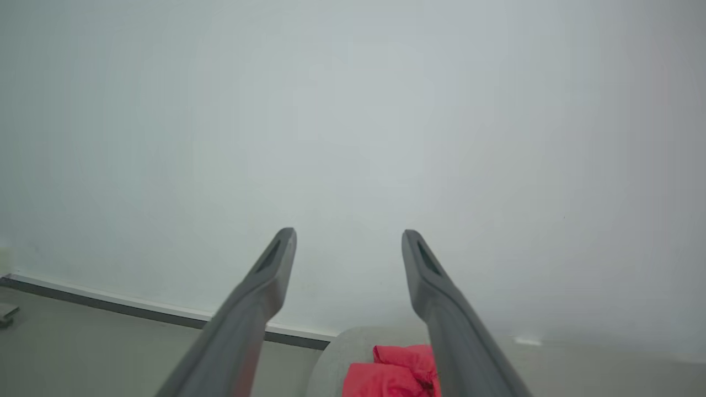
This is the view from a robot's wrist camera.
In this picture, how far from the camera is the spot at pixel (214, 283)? 30.1 in
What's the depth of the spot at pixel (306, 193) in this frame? 25.5 in
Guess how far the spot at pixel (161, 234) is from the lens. 27.8 in
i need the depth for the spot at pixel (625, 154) 22.4 in
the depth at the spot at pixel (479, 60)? 20.6 in
